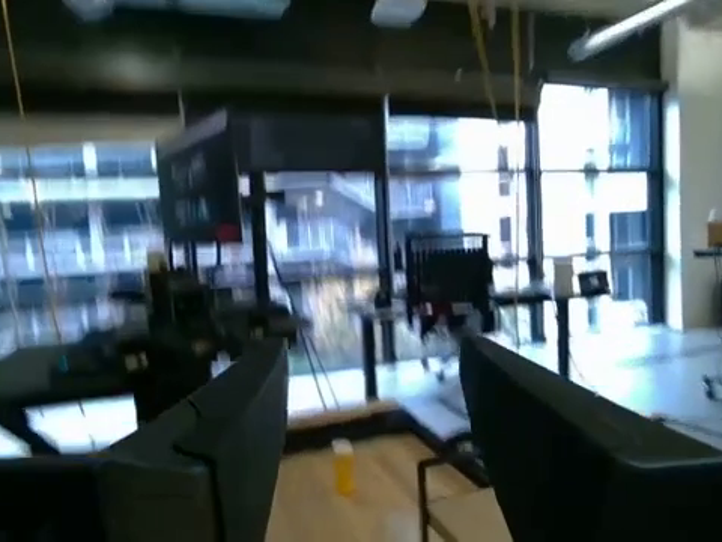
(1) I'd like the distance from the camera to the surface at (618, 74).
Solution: roughly 395.3 cm
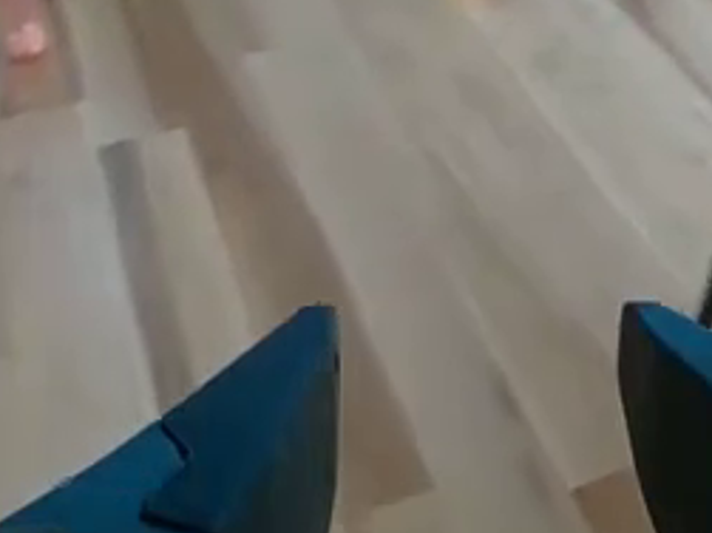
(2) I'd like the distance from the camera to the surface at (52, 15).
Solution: roughly 53.3 cm
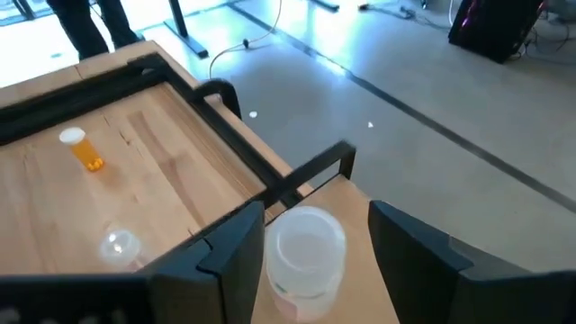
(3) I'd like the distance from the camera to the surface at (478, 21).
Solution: roughly 209.9 cm
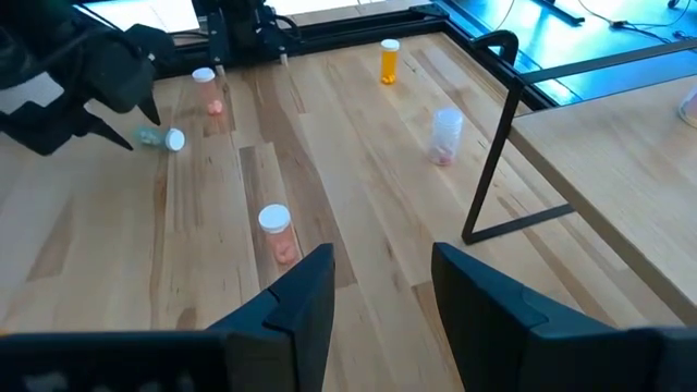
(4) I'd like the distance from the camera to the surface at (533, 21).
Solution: roughly 263.9 cm
